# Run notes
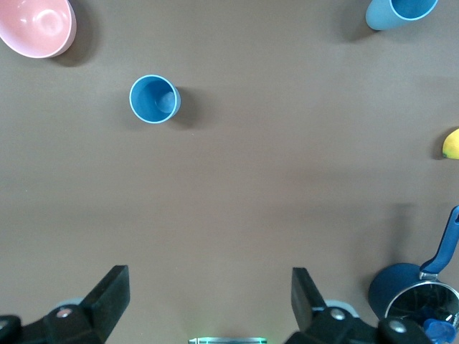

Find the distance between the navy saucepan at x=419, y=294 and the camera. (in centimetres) 58.2 cm.
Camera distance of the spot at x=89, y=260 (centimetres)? 64.1 cm.
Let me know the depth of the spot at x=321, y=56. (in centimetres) 54.3 cm.
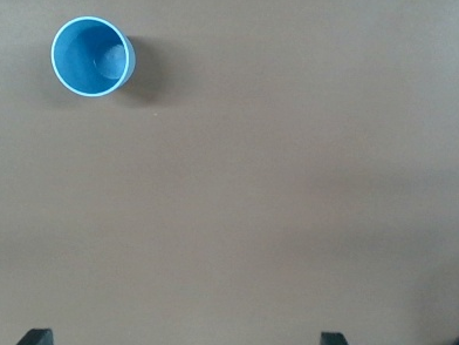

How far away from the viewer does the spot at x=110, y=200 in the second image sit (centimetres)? 59.8 cm.
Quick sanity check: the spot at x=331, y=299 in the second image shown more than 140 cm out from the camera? Nope.
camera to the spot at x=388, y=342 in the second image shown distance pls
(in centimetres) 65.8 cm.
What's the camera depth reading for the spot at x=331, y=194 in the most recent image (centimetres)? 60.5 cm.
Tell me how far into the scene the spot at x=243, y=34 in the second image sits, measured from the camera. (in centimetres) 55.8 cm.
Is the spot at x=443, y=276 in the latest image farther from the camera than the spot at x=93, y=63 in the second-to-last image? Yep.
